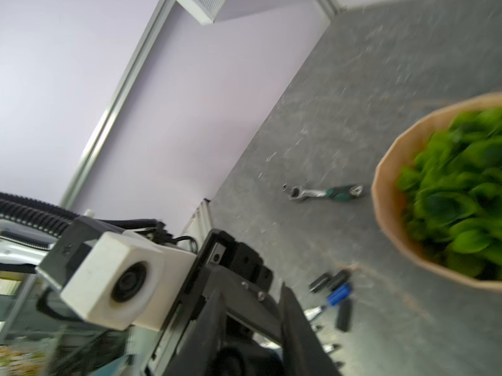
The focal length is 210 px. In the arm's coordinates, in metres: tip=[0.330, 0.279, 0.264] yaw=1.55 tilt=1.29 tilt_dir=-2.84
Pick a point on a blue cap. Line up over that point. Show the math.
Blue cap: at (338, 294)
Going straight down, the gripper lands at: (428, 335)
Error right in the picture ≈ -0.085 m
Error up in the picture ≈ 0.050 m
Picture right, in the arm's axes = (cos(yaw), sin(yaw)) = (cos(1.55), sin(1.55)) = (0.021, 1.000)
Picture up, in the arm's axes = (-sin(yaw), cos(yaw)) = (-1.000, 0.021)
Move = error right · picture right + error up · picture up = -0.085 · (0.021, 1.000) + 0.050 · (-1.000, 0.021) = (-0.052, -0.084) m
Target = tip + move = (0.330, 0.279) + (-0.052, -0.084) = (0.278, 0.195) m
Distance to move = √((-0.052)² + (-0.084)²) = 0.099 m
Lined up already (within 0.02 m)? 0.099 ≥ 0.02, so no
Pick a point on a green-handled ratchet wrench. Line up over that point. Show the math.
Green-handled ratchet wrench: at (324, 192)
Going straight down, the gripper lands at: (428, 335)
Error right in the picture ≈ -0.070 m
Error up in the picture ≈ 0.212 m
Picture right, in the arm's axes = (cos(yaw), sin(yaw)) = (cos(1.55), sin(1.55)) = (0.021, 1.000)
Picture up, in the arm's axes = (-sin(yaw), cos(yaw)) = (-1.000, 0.021)
Move = error right · picture right + error up · picture up = -0.070 · (0.021, 1.000) + 0.212 · (-1.000, 0.021) = (-0.213, -0.066) m
Target = tip + move = (0.330, 0.279) + (-0.213, -0.066) = (0.117, 0.213) m
Distance to move = √((-0.213)² + (-0.066)²) = 0.223 m
Lined up already (within 0.02 m)? 0.223 ≥ 0.02, so no
